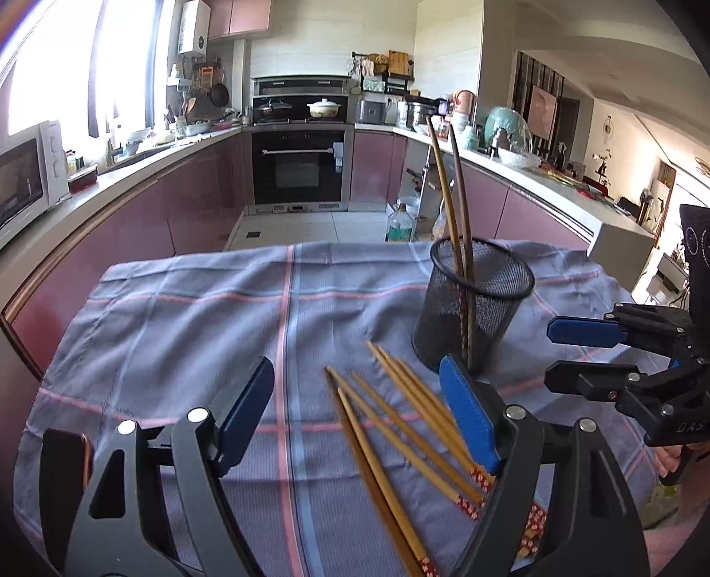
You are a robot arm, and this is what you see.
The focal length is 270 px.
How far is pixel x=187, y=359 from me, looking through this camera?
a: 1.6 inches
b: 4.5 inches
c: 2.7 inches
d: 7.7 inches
d
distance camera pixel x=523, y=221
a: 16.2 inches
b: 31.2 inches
b
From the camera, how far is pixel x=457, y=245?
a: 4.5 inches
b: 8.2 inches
b
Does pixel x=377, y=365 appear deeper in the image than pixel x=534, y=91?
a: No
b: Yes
a
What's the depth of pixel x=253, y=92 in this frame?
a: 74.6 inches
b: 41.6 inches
a
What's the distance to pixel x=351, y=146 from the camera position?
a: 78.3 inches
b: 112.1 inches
a
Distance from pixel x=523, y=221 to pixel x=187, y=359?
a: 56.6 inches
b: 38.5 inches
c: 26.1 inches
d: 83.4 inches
b
